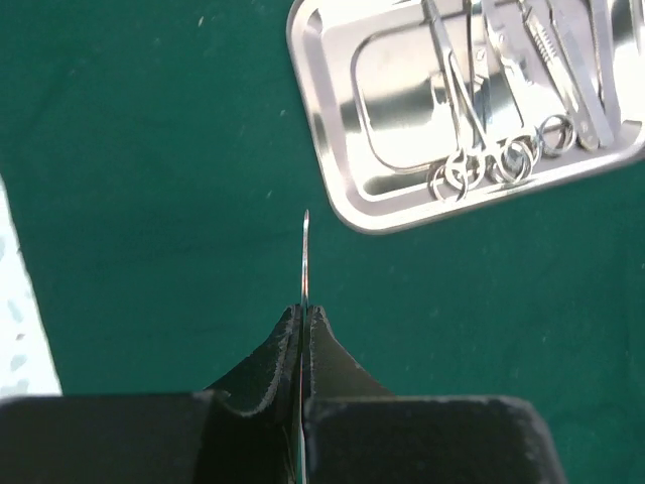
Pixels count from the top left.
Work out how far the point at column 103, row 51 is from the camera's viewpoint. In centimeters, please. Approximately 24.7 cm.
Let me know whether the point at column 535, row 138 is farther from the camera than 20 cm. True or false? True.
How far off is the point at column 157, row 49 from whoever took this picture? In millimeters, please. Approximately 250 mm.
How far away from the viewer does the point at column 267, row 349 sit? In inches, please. Approximately 3.9 in.
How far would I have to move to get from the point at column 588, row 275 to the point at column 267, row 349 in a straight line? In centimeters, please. Approximately 28.6 cm.
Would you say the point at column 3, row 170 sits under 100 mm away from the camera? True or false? False.
